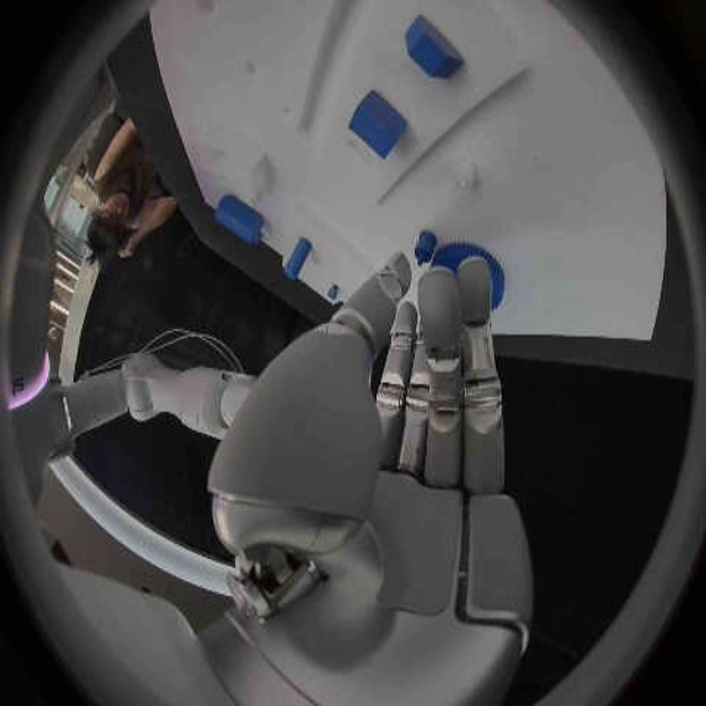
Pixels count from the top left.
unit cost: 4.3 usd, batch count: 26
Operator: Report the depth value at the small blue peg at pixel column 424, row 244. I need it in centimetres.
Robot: Around 12.4 cm.
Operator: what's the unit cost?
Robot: the unit cost is 4.3 usd.
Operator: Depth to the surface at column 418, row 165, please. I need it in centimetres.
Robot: Around 8.7 cm.
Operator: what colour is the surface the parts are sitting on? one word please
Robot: white
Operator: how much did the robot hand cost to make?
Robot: i can't tell what the hand cost from a photo.
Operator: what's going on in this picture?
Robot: a grey robot hand is reaching toward some blue parts on a white surface, with another robotic arm and a person off to the left.
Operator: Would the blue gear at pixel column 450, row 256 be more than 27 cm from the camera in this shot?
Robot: No.
